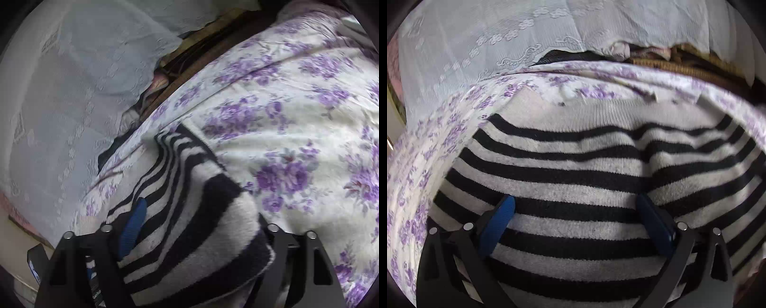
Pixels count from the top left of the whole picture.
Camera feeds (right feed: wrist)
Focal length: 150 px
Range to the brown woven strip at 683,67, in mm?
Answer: around 327 millimetres
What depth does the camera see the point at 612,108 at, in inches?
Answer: around 6.9 inches
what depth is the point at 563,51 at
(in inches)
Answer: around 15.3 inches
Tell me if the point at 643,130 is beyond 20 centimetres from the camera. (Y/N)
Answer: N
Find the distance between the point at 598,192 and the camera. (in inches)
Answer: around 4.2 inches
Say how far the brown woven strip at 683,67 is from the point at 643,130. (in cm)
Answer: around 45.4 centimetres
